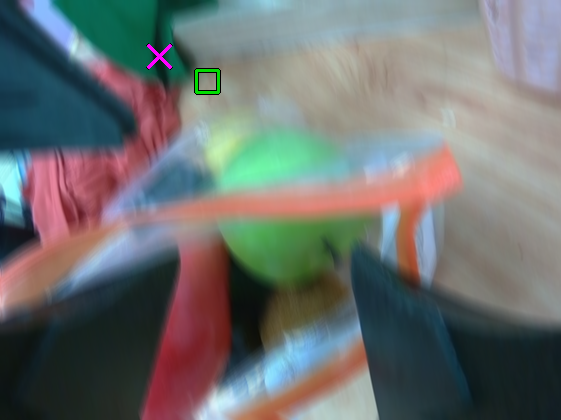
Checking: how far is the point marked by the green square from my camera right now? 396mm
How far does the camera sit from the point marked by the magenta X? 385mm
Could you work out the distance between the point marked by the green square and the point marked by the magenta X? 60mm
